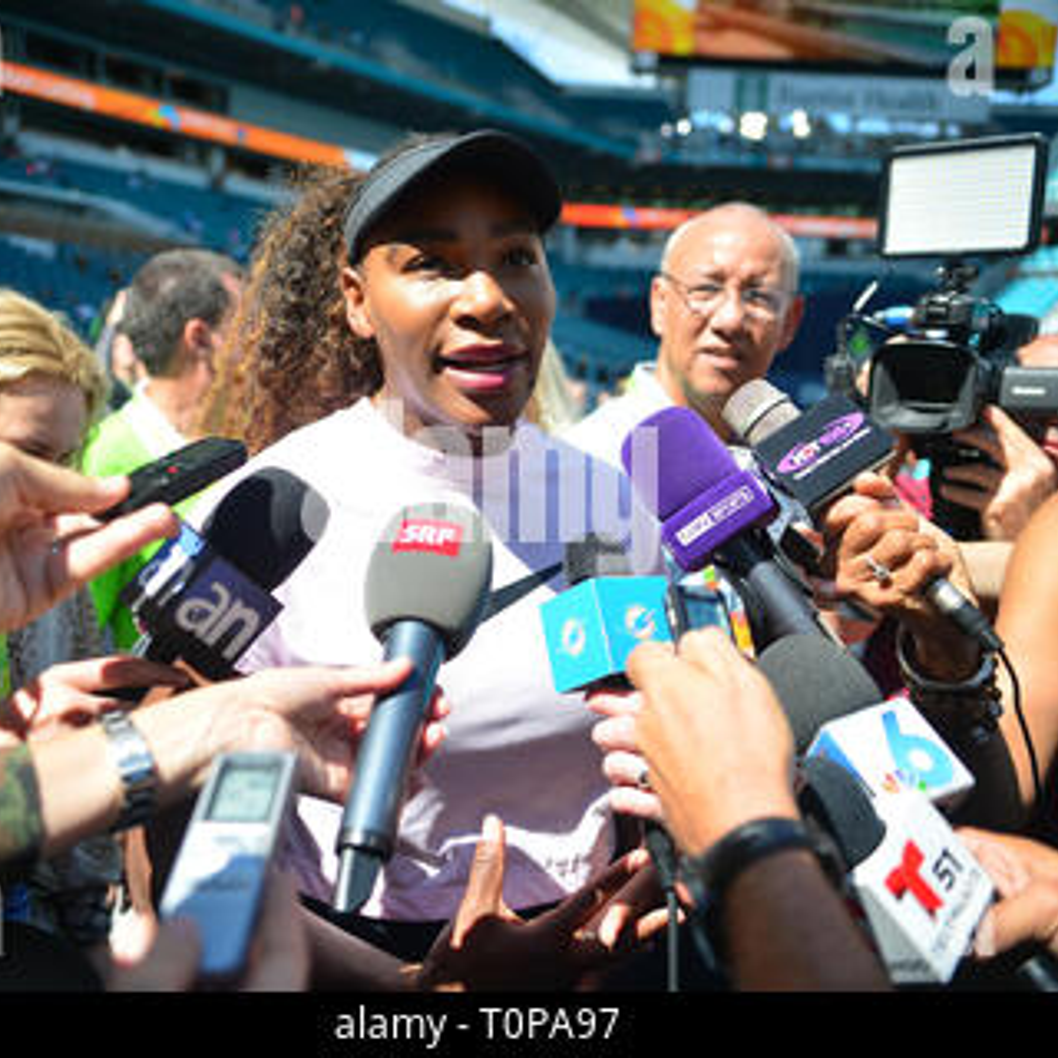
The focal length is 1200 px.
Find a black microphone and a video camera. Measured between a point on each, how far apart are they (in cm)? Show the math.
Black microphone: at (428, 636), depth: about 67.6 cm
Video camera: at (953, 315), depth: about 112.3 cm
Offset across the image: about 54.0 cm
Depth offset = 112.3 - 67.6 = 44.7 cm
Distance = sqrt(offset across the image^2 + depth offset^2) = sqrt(54.0^2 + 44.7^2) = 70.1 cm
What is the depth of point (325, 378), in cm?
117.0
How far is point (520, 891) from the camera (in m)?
0.873
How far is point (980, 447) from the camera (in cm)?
117.8
